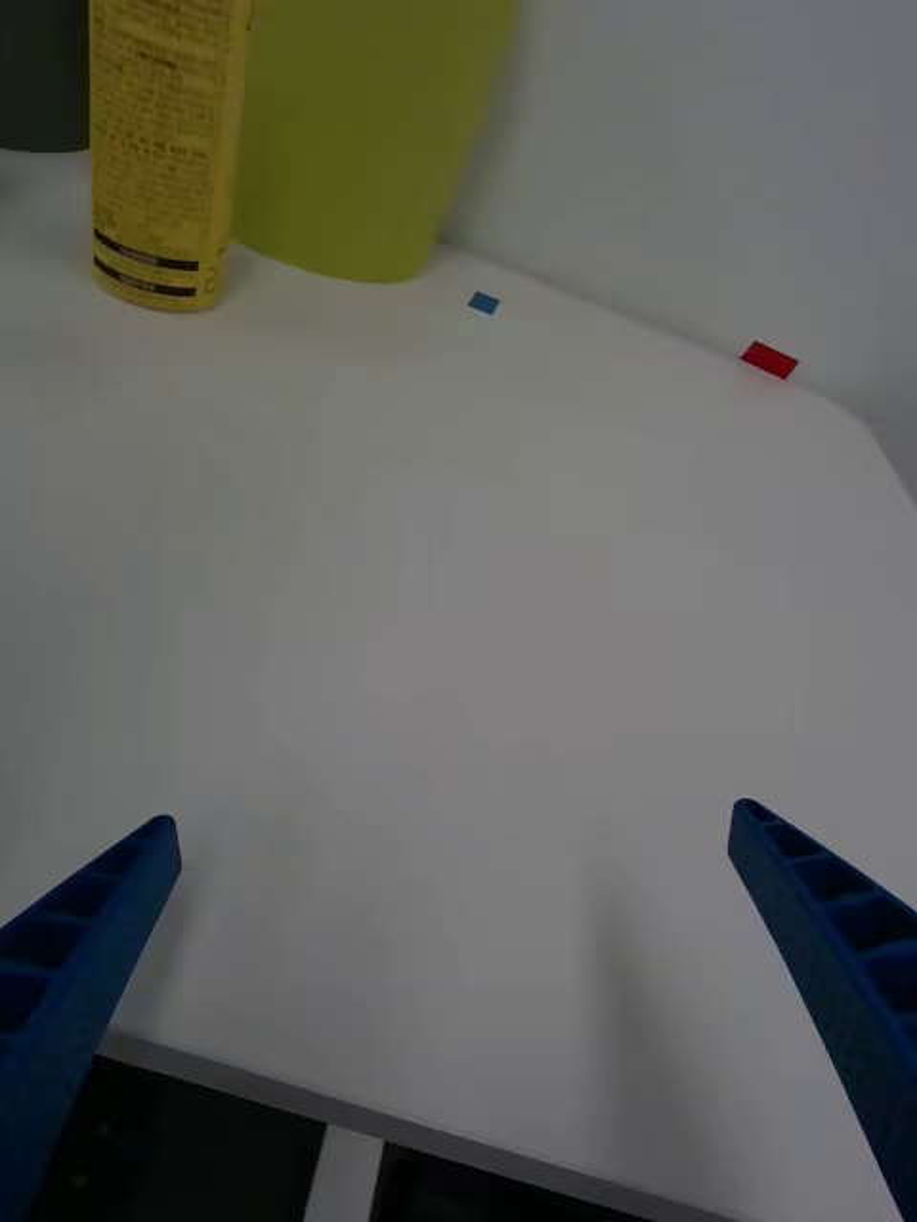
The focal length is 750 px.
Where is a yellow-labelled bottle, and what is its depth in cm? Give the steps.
Position in the image: (172, 153)
Opposite edges: (92, 156), (237, 156)
Size in pixels = 237 − 92 = 145 px
Real size ≈ 6.3 cm
Distance = focal length × real size ÷ size in pixels = 750 × 6.3 ÷ 145 = 32.6 cm
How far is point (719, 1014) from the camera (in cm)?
19.9
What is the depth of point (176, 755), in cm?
20.3
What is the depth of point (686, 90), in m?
0.53
